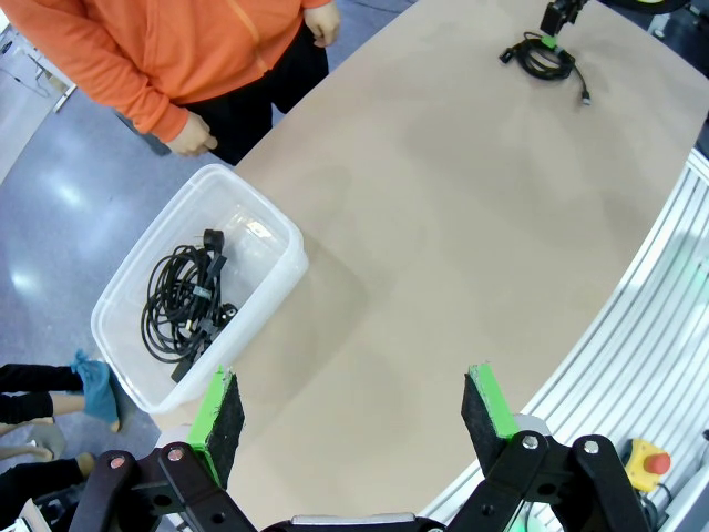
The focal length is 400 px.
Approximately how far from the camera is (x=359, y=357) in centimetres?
55.2

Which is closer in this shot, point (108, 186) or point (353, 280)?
point (353, 280)

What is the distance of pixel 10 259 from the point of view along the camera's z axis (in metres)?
2.03

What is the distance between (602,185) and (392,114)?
0.36 metres

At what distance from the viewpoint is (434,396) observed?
1.700 feet

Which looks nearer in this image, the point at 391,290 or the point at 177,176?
the point at 391,290

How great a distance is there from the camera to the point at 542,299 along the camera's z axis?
0.52 meters

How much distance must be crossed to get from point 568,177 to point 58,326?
7.787 ft

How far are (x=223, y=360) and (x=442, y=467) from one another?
339mm

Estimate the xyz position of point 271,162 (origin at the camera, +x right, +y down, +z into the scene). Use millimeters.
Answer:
(-138, -188, 659)

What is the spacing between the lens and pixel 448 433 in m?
0.50

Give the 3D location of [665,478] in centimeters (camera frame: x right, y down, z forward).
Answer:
(58.7, 38.6, 51.5)

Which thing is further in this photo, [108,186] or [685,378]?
[108,186]

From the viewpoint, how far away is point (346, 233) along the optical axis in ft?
1.97

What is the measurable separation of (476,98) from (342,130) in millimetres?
233

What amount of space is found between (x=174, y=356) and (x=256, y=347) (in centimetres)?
14.7

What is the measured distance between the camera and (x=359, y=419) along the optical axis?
53.2cm

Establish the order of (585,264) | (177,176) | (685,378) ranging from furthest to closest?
(177,176) → (685,378) → (585,264)

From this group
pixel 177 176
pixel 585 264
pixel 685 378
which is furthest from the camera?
pixel 177 176

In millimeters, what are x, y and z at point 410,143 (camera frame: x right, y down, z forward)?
(91, -205, 611)

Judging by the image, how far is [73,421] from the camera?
167.0 cm

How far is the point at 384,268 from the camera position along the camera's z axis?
1.882ft

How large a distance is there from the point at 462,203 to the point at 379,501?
0.45m
